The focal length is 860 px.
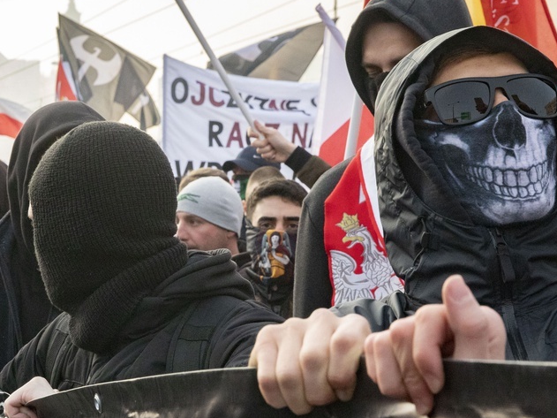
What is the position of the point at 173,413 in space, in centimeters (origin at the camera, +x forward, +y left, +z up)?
(122, 15, -29)

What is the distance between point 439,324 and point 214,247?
11.7ft

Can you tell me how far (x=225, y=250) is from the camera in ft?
7.18

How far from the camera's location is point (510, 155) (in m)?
1.60

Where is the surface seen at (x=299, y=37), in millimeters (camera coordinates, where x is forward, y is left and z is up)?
(9512, -234, 1895)

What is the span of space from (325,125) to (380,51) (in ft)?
10.1

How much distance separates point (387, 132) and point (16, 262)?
1735mm

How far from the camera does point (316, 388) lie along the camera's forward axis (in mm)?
862

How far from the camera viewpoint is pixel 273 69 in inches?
377

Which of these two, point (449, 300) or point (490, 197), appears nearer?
point (449, 300)

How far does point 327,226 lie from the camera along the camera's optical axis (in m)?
2.49

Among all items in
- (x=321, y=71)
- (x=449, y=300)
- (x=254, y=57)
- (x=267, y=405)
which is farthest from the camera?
(x=254, y=57)

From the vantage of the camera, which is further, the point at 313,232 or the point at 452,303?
the point at 313,232

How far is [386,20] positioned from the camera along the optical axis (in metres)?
2.79

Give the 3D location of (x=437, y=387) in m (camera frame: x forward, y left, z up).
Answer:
(0.80, -0.15, -0.17)

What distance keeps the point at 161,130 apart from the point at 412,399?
23.6ft

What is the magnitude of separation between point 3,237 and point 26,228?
0.80 ft

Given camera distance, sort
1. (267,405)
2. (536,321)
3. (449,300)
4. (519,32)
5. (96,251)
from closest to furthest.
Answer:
(449,300)
(267,405)
(536,321)
(96,251)
(519,32)

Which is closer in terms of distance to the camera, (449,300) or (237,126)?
(449,300)

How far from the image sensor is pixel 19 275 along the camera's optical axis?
2960 mm

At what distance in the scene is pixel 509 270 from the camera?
1533 millimetres

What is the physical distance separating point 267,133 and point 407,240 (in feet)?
9.38

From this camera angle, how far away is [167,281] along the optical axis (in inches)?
77.3
